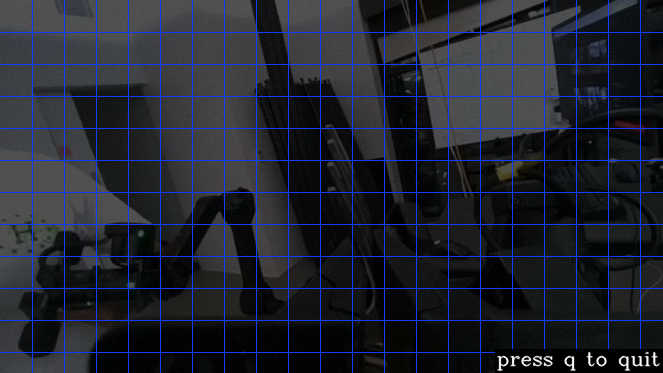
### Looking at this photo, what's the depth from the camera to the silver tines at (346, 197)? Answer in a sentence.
The estimated depth of the silver tines at (346, 197) from the camera is 0.09 m.

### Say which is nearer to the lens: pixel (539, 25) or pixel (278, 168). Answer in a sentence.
Of pixel (539, 25) and pixel (278, 168), the one in front from the camera's view is pixel (539, 25).

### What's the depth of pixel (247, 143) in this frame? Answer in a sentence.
The camera's distance to pixel (247, 143) comes out to 3.08 m.

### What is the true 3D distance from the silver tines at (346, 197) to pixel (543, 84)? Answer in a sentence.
Going straight from the silver tines at (346, 197) to pixel (543, 84) covers 2.99 m.

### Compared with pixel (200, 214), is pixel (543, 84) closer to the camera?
nope

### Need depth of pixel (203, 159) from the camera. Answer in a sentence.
The camera's distance to pixel (203, 159) comes out to 3.28 m.

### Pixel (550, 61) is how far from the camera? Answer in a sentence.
Pixel (550, 61) appears at a camera distance of 2.45 m.

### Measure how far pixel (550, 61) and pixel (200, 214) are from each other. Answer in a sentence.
In the real scene, pixel (550, 61) and pixel (200, 214) are separated by 2.76 m, point to point.

